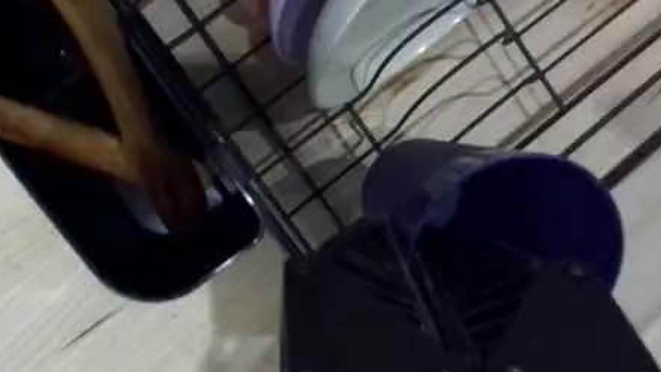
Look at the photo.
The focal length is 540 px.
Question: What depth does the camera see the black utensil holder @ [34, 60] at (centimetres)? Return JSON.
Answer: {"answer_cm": 24.1}

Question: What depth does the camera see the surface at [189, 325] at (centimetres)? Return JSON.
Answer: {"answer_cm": 29.3}

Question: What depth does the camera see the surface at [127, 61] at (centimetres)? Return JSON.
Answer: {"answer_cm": 16.7}

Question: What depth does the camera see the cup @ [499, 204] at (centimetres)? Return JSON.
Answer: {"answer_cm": 22.4}

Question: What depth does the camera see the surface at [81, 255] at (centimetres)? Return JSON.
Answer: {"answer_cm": 15.9}

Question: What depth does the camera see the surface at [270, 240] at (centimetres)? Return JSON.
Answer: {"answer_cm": 30.9}

